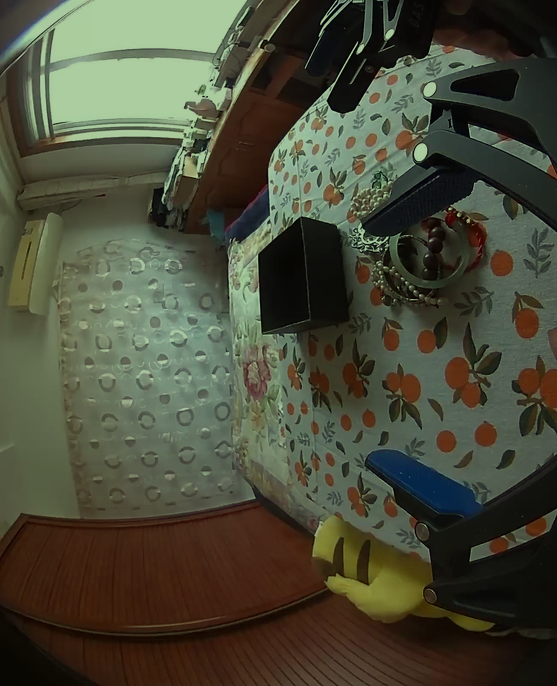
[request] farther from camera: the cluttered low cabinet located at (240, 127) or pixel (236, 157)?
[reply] It would be pixel (236, 157).
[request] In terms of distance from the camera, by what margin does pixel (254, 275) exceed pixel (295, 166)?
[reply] Roughly 2.7 feet farther from the camera.
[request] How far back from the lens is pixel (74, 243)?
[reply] It's 5.2 feet away.
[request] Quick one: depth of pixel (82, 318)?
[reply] Roughly 5.3 feet from the viewpoint.
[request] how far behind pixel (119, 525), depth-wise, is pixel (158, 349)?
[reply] Roughly 3.7 feet.
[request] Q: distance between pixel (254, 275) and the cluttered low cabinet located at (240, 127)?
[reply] Approximately 2.9 feet.
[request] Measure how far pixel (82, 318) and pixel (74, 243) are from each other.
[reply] About 2.3 feet, straight-line.
